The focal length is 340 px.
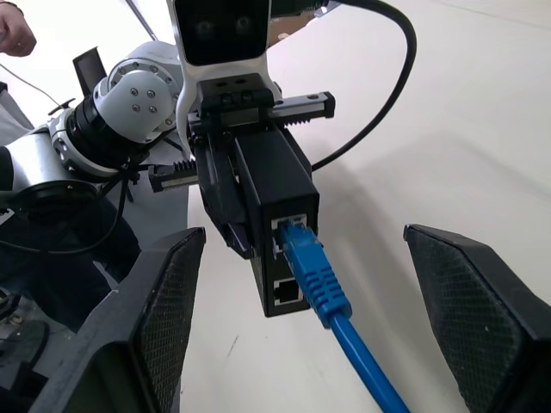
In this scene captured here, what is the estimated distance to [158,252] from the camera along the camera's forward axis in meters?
0.078

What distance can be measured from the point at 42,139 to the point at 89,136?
53 millimetres

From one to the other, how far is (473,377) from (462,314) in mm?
12

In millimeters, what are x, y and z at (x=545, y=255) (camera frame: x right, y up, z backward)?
(146, -27, -179)

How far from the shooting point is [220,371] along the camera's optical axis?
215mm

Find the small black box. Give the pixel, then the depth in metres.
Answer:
(273, 212), 0.109 metres

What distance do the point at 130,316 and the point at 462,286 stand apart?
0.068 meters

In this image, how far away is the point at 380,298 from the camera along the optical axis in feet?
0.664

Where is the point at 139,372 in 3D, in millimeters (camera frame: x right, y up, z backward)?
(-23, -29, -58)

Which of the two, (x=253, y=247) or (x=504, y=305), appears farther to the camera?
(x=253, y=247)

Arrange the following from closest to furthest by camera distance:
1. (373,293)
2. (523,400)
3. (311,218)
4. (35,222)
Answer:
(523,400) < (311,218) < (373,293) < (35,222)

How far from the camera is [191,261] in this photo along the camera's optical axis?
0.306 feet

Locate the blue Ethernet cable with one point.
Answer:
(317, 279)

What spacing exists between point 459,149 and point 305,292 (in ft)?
0.735

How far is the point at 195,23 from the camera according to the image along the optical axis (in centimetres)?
13.7

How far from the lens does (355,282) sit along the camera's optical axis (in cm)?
21.8

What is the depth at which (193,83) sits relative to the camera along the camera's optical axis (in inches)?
6.50

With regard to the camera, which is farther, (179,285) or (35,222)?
(35,222)

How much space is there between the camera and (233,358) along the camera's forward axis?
0.713 feet
